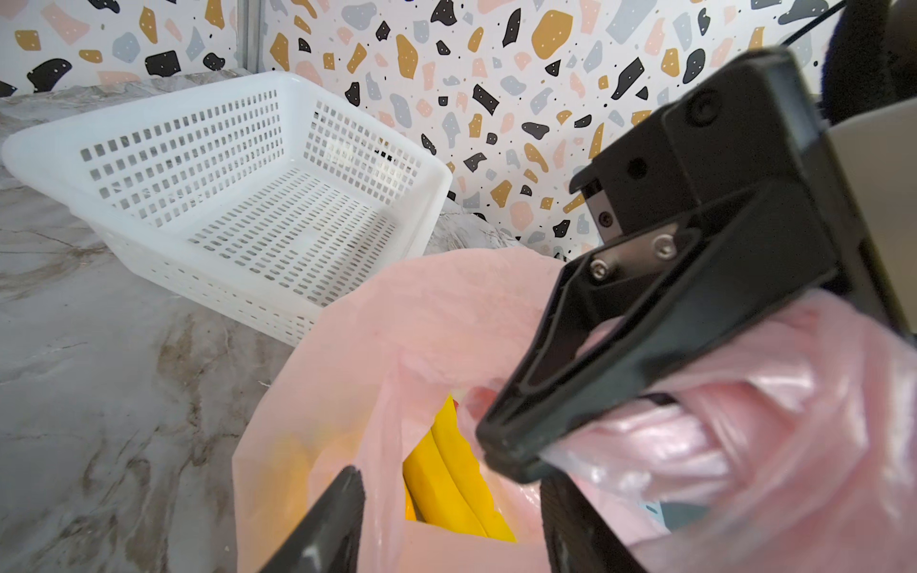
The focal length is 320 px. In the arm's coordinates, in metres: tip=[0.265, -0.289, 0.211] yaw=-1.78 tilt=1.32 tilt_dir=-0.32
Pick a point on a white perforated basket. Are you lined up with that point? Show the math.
White perforated basket: at (243, 187)
Where the gripper would land if lowered vertically: (453, 480)
Offset right in the image ≈ -0.205 m
Offset up in the image ≈ 0.342 m
Image right, in the arm's axes = (cos(yaw), sin(yaw)) = (cos(-1.78), sin(-1.78)) = (-0.208, -0.978)
Image up, in the arm's axes = (-sin(yaw), cos(yaw)) = (0.978, -0.208)
Move = offset right × image right + offset up × image up = -0.205 × (-0.208, -0.978) + 0.342 × (0.978, -0.208) = (0.377, 0.129) m
Goal = tip + move = (0.265, -0.289) + (0.377, 0.129) = (0.642, -0.160) m
Length of the move = √(0.377² + 0.129²) = 0.398 m
Lined up (within 0.02 m)? 0.398 ≥ 0.02, so no
